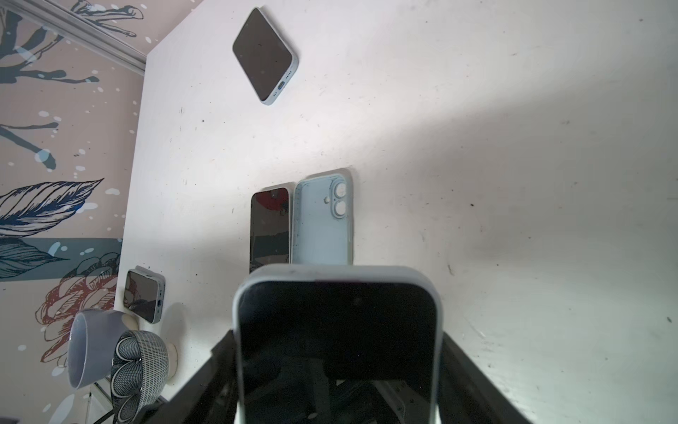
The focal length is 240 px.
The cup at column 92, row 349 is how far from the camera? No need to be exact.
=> Somewhere near 40 centimeters.
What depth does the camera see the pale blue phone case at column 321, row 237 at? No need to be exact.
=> Looks like 26 centimeters.
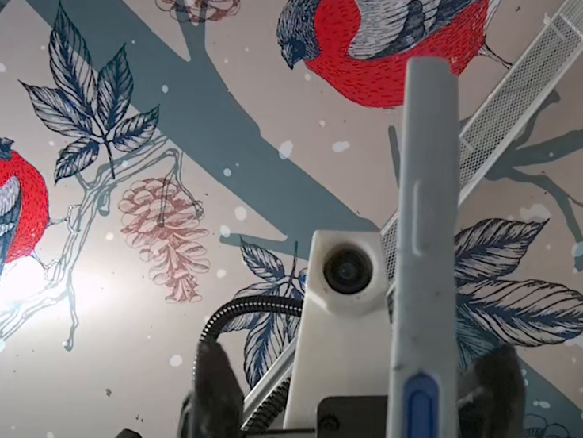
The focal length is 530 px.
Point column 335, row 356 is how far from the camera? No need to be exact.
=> Somewhere near 22 centimeters.
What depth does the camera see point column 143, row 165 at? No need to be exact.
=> Looks like 81 centimeters.
